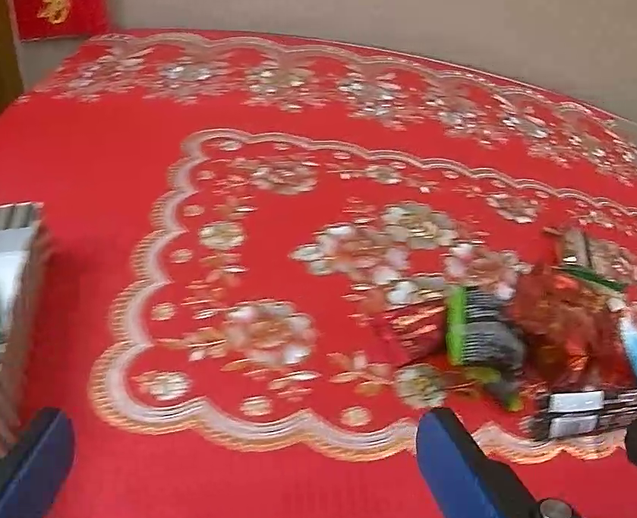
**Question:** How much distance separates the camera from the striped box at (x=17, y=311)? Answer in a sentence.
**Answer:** From where the picture was taken, the striped box at (x=17, y=311) is about 192 millimetres away.

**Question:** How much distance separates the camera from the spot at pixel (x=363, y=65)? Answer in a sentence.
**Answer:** From where the picture was taken, the spot at pixel (x=363, y=65) is about 563 millimetres away.

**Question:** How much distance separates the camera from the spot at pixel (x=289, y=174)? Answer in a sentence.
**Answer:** From where the picture was taken, the spot at pixel (x=289, y=174) is about 356 millimetres away.

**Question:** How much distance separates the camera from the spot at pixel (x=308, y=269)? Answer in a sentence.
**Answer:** From where the picture was taken, the spot at pixel (x=308, y=269) is about 287 millimetres away.

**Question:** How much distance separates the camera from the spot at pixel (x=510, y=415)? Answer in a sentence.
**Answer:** From where the picture was taken, the spot at pixel (x=510, y=415) is about 236 millimetres away.

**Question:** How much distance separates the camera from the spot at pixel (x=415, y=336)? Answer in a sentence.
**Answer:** From where the picture was taken, the spot at pixel (x=415, y=336) is about 257 millimetres away.

